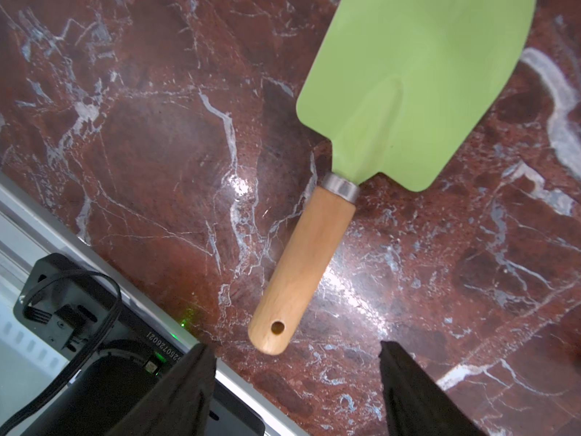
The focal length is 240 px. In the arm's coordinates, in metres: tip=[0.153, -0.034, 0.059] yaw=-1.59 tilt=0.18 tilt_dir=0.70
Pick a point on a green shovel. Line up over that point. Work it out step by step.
Green shovel: pixel (400, 94)
Spot straight below the gripper: (301, 313)
Offset right in the picture ≈ 0.041 m
Offset up in the picture ≈ 0.091 m
Picture right, in the arm's axes = (cos(yaw), sin(yaw)) = (cos(-1.59), sin(-1.59)) = (-0.019, -1.000)
Picture up, in the arm's axes = (-sin(yaw), cos(yaw)) = (1.000, -0.019)
Move = offset right * picture right + offset up * picture up = 0.041 * (-0.019, -1.000) + 0.091 * (1.000, -0.019) = (0.090, -0.043) m
Goal = tip + move = (0.153, -0.034) + (0.090, -0.043) = (0.243, -0.077) m
Length of the move = sqrt(0.090^2 + (-0.043)^2) = 0.100 m
Lined up to begin with (within 0.02 m)? 0.100 >= 0.02, so no
